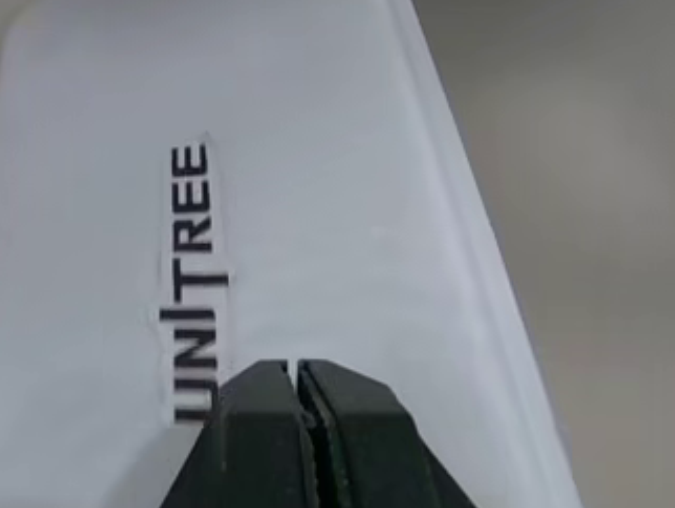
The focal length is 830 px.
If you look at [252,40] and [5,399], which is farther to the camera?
[252,40]

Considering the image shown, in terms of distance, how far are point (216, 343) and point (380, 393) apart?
0.110 feet

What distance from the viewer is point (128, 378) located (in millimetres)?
111

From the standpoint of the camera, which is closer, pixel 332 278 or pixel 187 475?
pixel 187 475

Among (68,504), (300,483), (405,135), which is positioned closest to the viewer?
(300,483)

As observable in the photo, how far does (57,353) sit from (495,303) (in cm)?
6.2

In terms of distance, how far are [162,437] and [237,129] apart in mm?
54

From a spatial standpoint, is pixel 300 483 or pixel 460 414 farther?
pixel 460 414

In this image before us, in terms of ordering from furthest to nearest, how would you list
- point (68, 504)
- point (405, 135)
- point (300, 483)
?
point (405, 135)
point (68, 504)
point (300, 483)

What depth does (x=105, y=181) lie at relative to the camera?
133mm

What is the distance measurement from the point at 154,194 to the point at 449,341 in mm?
53

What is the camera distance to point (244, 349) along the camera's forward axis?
11.0cm

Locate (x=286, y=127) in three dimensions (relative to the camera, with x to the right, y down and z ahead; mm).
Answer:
(-9, -20, 134)

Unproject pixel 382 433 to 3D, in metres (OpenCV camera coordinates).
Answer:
(0.004, 0.016, 0.074)

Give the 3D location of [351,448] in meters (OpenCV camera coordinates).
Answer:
(0.001, 0.017, 0.072)

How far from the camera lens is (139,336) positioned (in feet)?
0.376

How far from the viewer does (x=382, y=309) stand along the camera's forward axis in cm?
11.1

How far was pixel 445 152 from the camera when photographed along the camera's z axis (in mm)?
131

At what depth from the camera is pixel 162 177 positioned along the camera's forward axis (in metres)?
0.131

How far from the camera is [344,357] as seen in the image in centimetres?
10.7

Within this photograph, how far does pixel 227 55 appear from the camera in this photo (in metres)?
0.147
